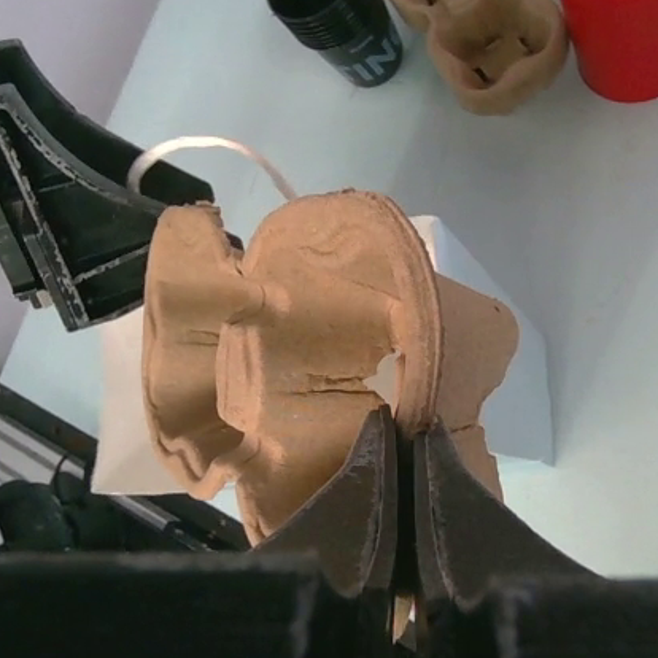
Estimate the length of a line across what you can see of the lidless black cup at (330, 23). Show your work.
Real size ≈ 8.0 cm
Edges: (298, 37), (383, 2)
Size in the image = √((383 - 298)² + (37 - 2)²) = 92 px
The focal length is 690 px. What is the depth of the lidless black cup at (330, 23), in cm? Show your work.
Depth = focal length · real size / size in the image = 690 · 8.0 / 92 = 60.0 cm
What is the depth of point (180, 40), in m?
0.800
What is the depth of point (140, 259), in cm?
30.4
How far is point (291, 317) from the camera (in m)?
0.159
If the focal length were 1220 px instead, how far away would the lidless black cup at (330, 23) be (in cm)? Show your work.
Depth = focal length · real size / size in the image = 1220 · 8.0 / 92 = 106.1 cm
